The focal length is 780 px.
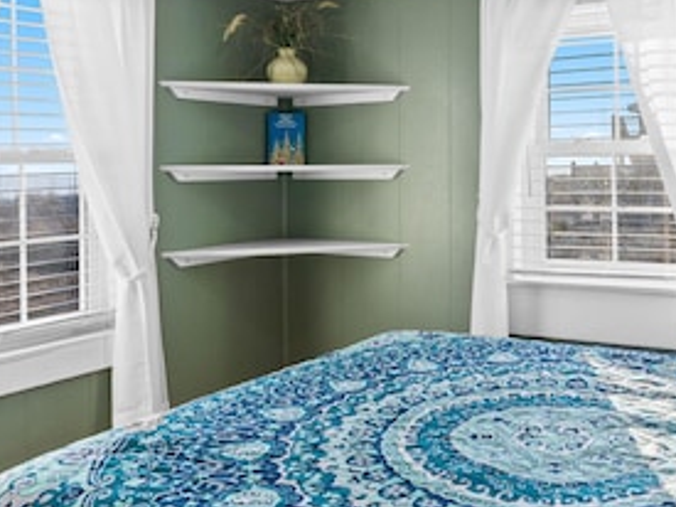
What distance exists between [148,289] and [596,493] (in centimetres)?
214

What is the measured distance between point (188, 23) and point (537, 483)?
2.60 m

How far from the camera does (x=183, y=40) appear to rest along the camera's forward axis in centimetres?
343

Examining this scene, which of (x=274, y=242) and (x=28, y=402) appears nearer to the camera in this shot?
(x=28, y=402)

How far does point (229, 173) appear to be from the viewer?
142 inches

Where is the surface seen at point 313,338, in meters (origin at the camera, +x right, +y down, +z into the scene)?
(-0.10, 0.41, 4.00)

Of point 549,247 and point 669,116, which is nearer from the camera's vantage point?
point 669,116

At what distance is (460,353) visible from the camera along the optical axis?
2.54 metres

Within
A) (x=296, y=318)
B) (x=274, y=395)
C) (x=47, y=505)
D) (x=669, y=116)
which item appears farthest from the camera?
(x=296, y=318)

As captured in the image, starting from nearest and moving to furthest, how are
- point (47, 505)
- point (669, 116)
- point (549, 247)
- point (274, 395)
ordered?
point (47, 505), point (274, 395), point (669, 116), point (549, 247)

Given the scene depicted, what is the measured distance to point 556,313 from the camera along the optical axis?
3.27 m

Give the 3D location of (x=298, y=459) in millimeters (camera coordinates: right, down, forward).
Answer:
(-69, 422, 1722)

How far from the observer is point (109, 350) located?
10.6ft

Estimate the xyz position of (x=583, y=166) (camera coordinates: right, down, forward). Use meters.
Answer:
(1.05, -0.37, 3.20)

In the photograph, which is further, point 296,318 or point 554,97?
point 296,318

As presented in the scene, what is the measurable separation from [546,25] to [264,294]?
6.08 feet

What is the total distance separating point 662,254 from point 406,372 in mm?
1340

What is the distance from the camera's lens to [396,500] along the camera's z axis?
1.50 m

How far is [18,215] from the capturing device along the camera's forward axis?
9.77 feet

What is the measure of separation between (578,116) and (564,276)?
2.25ft

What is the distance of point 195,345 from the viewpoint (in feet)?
11.8

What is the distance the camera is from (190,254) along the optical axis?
344 cm

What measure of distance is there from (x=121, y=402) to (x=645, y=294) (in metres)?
2.05
